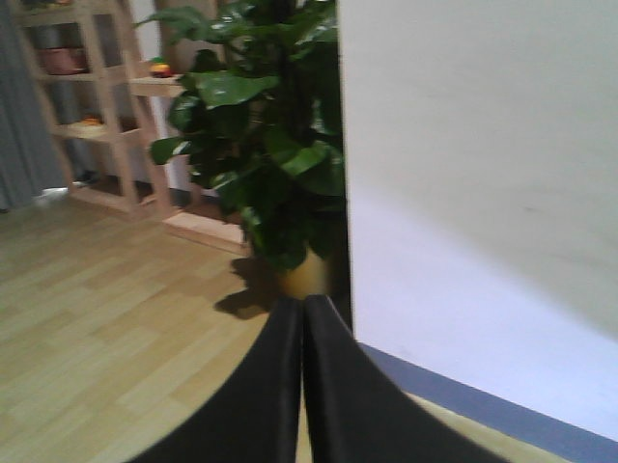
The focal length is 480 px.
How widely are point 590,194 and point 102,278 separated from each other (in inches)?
74.85

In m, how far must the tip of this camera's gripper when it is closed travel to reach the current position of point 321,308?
0.01

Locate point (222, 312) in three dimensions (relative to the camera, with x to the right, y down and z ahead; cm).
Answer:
(-29.1, 38.5, 182.2)

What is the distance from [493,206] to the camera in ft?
3.38

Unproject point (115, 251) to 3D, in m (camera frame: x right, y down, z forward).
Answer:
(-0.905, 0.200, 2.372)

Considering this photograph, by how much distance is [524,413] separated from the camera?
1.20 meters

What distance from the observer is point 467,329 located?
119.0 centimetres

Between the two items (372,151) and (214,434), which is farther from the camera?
(372,151)

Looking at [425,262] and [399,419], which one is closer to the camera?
[399,419]

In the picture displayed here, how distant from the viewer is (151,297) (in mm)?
1957

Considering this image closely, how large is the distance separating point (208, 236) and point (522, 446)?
158.0 centimetres

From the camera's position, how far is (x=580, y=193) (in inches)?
36.27

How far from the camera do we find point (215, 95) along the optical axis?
127.0 cm

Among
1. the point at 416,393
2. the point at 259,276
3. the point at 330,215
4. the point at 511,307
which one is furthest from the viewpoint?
the point at 259,276

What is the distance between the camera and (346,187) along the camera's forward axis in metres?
1.37

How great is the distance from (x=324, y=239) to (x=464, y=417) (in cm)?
65.1

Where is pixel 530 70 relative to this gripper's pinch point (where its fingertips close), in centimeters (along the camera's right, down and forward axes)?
(42.5, -28.8, 77.0)

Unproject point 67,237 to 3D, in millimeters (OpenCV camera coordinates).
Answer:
(-1233, 143, 2567)

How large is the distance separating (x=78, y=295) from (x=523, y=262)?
1717mm

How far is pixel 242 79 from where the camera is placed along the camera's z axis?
1.31m

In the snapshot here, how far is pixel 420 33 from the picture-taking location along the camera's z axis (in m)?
0.98

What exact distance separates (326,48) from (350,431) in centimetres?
132.3

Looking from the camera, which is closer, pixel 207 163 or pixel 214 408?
pixel 214 408

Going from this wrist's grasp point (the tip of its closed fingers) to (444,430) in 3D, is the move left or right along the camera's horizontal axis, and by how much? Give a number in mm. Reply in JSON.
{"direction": "right", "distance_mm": 19}

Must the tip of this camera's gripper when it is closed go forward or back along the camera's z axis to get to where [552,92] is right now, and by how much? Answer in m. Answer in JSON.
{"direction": "forward", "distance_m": 0.762}

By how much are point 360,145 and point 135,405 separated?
39.14 inches

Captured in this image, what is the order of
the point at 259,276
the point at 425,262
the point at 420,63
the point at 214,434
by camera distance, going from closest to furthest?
the point at 214,434 < the point at 420,63 < the point at 425,262 < the point at 259,276
